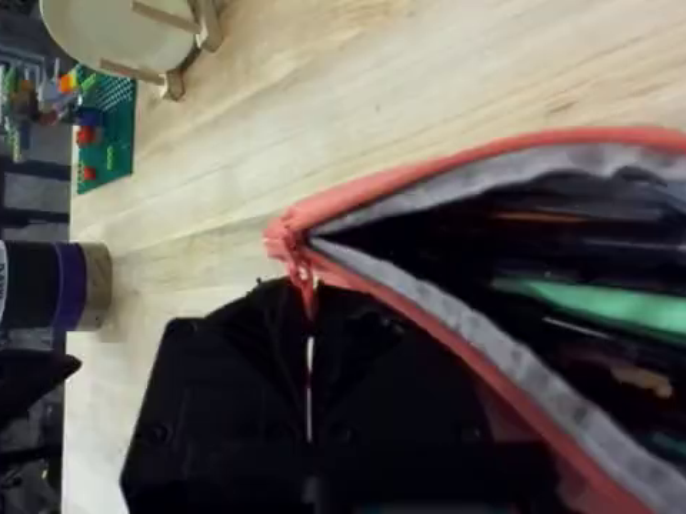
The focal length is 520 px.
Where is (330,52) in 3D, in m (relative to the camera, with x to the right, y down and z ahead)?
(-0.008, -0.127, 0.321)

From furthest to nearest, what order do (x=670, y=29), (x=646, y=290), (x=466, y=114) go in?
(x=466, y=114)
(x=670, y=29)
(x=646, y=290)

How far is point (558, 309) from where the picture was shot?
19.4 cm

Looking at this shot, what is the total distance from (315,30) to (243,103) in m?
0.084

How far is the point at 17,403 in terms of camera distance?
255mm

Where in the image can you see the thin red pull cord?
[307, 291]

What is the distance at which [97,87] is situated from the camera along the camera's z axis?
1.992 feet

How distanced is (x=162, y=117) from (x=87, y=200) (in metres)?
0.207

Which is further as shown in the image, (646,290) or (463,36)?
(463,36)

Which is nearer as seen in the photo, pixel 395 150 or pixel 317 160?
pixel 395 150

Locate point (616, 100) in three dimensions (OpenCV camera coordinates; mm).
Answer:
(103, -59, 204)

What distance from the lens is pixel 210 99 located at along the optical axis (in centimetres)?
42.2

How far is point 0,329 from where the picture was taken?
0.499 meters

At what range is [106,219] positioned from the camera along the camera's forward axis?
0.577 metres

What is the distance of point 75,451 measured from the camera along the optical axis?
0.607m

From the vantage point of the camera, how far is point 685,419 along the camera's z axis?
0.616 ft

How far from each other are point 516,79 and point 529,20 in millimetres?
25

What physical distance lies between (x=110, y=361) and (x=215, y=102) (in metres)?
0.306
